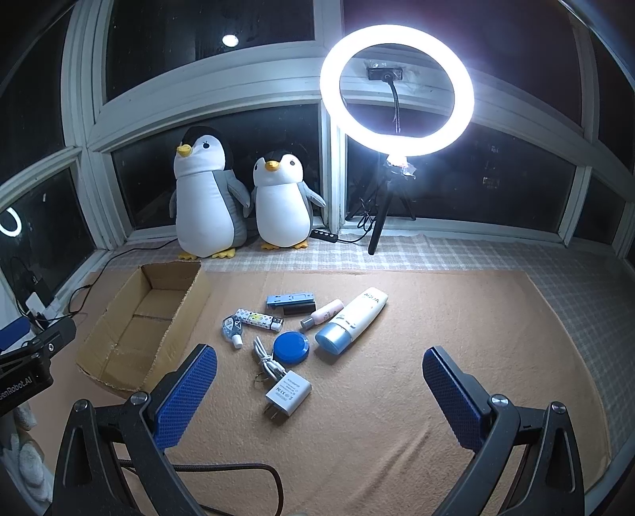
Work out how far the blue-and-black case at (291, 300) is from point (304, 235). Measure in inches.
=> 7.5in
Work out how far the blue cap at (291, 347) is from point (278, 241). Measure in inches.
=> 10.7in
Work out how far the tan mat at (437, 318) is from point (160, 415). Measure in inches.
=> 15.8in
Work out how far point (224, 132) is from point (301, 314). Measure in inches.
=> 18.3in
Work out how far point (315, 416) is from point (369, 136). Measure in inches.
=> 18.0in
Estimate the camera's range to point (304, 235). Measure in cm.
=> 53.3cm
